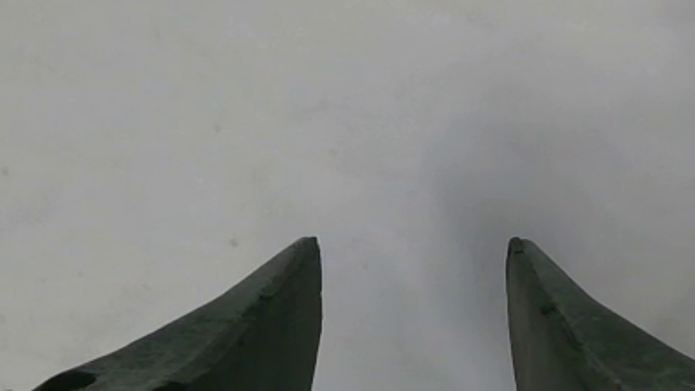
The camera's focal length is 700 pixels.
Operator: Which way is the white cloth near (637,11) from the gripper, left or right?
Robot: right
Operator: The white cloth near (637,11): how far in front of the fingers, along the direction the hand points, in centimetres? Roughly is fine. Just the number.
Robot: 9
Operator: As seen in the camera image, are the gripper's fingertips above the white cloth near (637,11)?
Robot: no
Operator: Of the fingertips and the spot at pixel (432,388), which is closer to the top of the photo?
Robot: the fingertips
